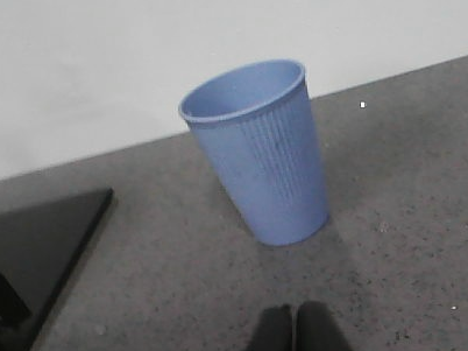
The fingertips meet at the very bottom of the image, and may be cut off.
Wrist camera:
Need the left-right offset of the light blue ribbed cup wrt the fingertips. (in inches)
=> 0.9 in left
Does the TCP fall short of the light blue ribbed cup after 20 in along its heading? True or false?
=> false
